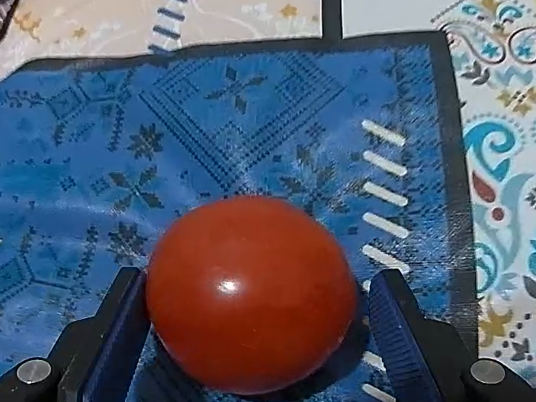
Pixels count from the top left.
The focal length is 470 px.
the red fruit located at 251,288 range from camera: 91mm
the red fruit located at 251,288 measured width: 45mm
